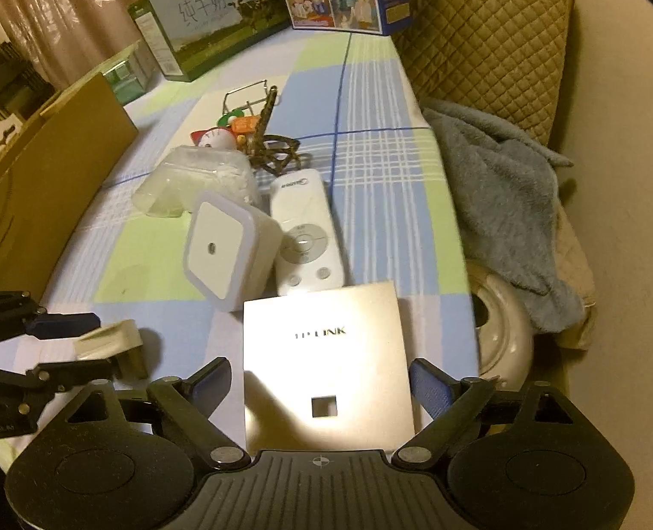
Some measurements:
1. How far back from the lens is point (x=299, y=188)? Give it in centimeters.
23.8
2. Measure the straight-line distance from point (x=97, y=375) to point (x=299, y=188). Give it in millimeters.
194
